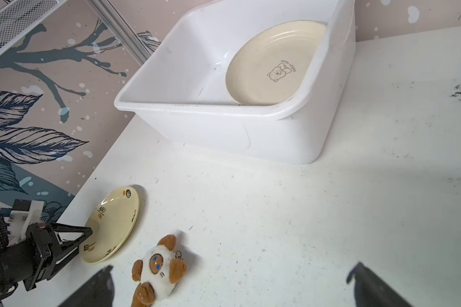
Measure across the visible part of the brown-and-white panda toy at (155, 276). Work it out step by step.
True span ≈ 6.7 cm
Endpoints: (141, 259), (170, 293)
Span in pixels = √((170 − 141)² + (293 − 259)²) = 45 px
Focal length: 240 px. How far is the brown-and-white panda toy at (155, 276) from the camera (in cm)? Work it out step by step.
Depth = focal length × true span / span in pixels = 240 × 6.7 / 45 = 35.7 cm
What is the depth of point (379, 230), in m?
0.28
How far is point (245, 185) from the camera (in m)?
0.40
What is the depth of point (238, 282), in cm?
31.6
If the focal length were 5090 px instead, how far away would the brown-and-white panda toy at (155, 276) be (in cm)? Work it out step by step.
Depth = focal length × true span / span in pixels = 5090 × 6.7 / 45 = 757.8 cm
